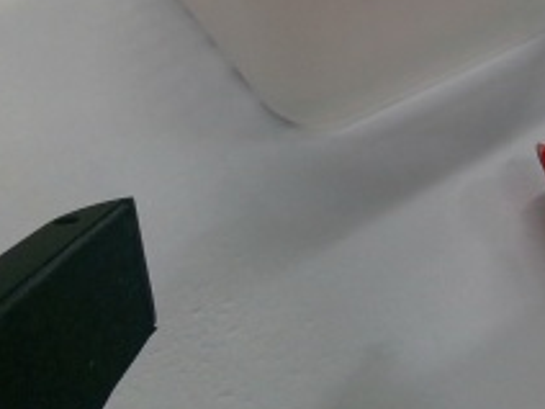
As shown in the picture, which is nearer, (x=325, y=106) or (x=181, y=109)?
(x=325, y=106)

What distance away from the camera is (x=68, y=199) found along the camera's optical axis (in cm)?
19.8

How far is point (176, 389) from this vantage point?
0.487 ft

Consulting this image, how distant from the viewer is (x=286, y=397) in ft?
0.464

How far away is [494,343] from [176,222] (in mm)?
103

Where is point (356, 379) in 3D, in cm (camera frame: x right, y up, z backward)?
(2.2, -4.5, -14.1)

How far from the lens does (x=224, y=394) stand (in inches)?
5.72

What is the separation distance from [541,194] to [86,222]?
13.6cm

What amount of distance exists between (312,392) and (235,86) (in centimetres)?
12.5

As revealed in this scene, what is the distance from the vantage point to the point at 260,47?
0.172 metres

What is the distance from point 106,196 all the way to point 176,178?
0.075 ft

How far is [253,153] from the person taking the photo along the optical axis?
197 mm

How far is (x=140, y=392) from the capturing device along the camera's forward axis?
0.150 metres

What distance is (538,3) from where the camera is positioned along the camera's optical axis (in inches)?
7.77

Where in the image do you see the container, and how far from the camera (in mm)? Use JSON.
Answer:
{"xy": [368, 16], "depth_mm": 168}

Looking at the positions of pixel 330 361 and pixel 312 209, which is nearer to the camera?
pixel 330 361

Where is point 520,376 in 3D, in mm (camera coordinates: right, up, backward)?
(63, -44, -132)
